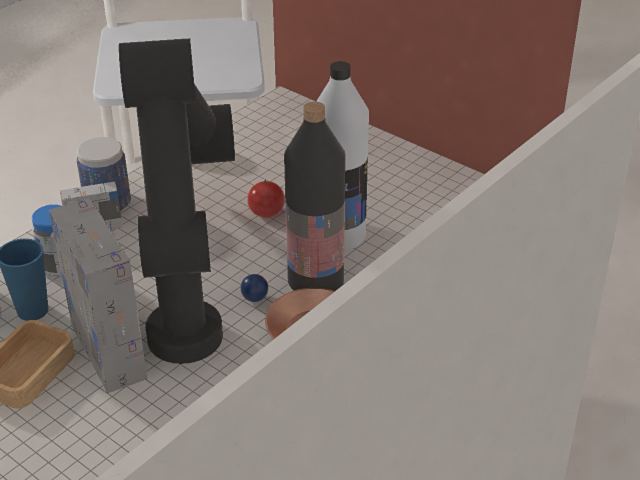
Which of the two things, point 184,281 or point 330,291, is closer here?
point 184,281

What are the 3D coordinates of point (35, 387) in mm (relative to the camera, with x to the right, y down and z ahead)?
(-390, 202, 1476)

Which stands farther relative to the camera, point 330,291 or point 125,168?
point 125,168

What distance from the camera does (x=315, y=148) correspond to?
149.9 centimetres

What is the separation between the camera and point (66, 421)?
1.45 metres

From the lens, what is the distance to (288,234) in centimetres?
160.5

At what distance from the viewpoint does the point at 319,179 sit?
4.965 feet

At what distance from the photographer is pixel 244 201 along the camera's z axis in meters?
1.85

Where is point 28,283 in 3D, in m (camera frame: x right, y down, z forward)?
(-0.422, 0.063, 1.558)

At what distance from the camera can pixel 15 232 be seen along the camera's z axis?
3034 mm

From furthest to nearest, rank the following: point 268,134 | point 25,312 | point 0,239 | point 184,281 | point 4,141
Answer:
point 4,141 > point 0,239 > point 268,134 > point 25,312 > point 184,281

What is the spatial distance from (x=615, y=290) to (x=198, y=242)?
1.68 meters

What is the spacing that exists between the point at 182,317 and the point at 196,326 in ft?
0.10

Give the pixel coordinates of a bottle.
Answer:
(315,204)

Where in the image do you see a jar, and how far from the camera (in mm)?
(104,166), 1758 mm

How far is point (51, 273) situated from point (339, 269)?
0.45m

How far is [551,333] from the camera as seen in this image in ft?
5.77

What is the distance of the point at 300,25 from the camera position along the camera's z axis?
80.17 inches

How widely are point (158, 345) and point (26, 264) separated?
223 mm
